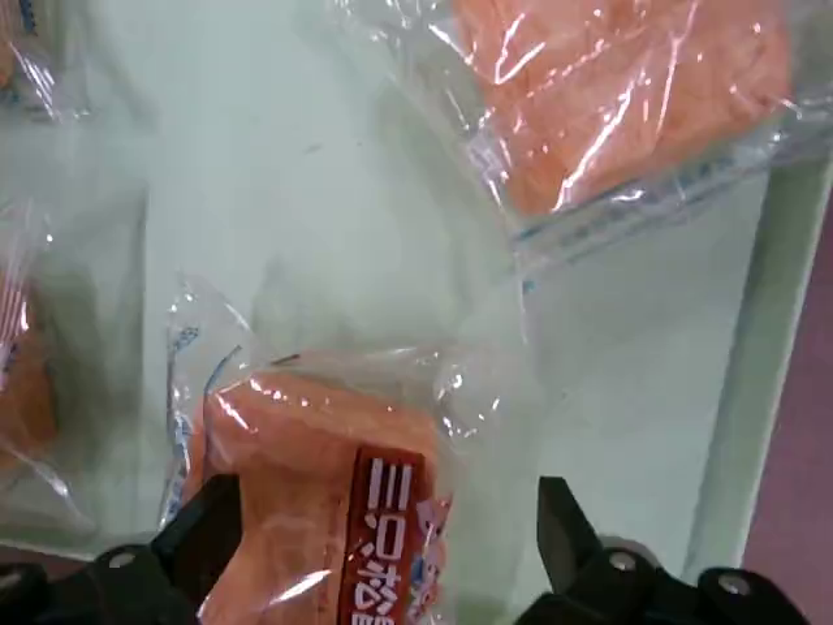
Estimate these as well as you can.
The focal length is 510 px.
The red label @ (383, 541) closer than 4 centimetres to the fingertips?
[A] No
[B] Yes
[B]
